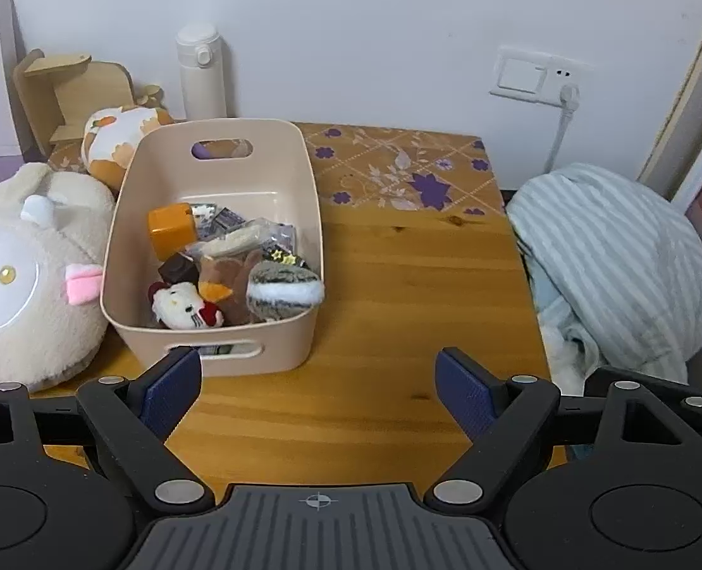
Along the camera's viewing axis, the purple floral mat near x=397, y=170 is 27 inches out.
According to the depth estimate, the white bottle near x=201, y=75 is 24 inches from the camera.
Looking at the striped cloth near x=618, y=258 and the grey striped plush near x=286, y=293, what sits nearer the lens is the grey striped plush.
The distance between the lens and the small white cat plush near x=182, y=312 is 17 inches.
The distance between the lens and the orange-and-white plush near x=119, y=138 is 22 inches.
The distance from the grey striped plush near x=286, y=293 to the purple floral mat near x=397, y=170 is 14 inches.
